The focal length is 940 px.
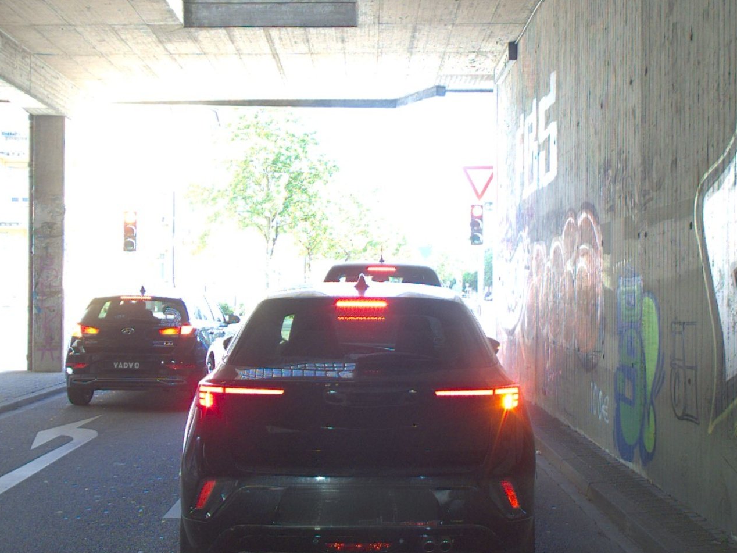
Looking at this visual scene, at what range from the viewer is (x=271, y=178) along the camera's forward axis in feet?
187

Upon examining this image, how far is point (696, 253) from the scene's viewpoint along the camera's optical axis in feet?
20.7

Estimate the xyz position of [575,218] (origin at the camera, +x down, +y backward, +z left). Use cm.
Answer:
(-58, -996, -221)

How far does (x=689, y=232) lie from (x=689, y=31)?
133cm

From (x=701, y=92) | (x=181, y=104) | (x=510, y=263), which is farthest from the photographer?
(x=181, y=104)

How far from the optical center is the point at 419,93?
55.9 feet

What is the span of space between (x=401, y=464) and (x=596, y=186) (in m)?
5.42

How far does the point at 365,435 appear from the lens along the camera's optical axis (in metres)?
4.21

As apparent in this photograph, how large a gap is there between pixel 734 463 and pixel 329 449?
9.03 ft

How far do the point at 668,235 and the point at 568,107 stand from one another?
12.2ft

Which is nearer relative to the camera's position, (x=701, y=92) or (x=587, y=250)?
(x=701, y=92)

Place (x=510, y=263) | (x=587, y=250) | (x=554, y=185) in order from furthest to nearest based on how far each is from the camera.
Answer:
(x=510, y=263)
(x=554, y=185)
(x=587, y=250)

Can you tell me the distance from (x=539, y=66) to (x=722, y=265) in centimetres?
662

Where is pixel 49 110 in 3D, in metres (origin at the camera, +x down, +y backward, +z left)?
(-2.45, -14.81, 4.96)

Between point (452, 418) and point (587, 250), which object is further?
point (587, 250)

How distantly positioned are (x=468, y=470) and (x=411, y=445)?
0.29 metres

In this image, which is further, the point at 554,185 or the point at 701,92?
the point at 554,185

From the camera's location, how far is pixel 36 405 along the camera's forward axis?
479 inches

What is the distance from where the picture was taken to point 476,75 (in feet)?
51.7

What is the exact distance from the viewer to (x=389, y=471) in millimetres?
4234

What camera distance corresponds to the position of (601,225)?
877 centimetres

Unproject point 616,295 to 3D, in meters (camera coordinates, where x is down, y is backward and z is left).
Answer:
(0.16, -8.30, -2.21)

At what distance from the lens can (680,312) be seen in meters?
6.54
